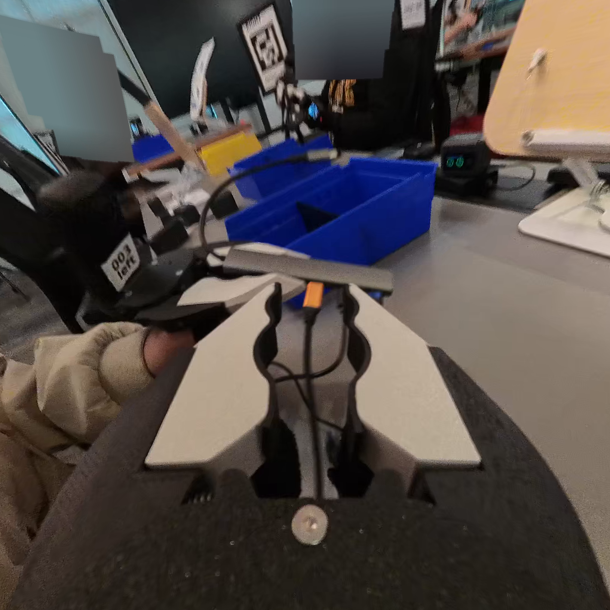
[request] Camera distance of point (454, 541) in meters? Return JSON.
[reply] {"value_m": 0.045}
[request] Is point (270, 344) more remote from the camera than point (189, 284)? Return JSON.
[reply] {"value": false}
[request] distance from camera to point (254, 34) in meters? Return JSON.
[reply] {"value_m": 1.536}
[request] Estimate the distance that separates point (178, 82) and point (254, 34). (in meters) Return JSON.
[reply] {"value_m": 2.136}
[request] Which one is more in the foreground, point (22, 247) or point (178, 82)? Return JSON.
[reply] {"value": "point (22, 247)"}
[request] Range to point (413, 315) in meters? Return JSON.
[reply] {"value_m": 0.360}
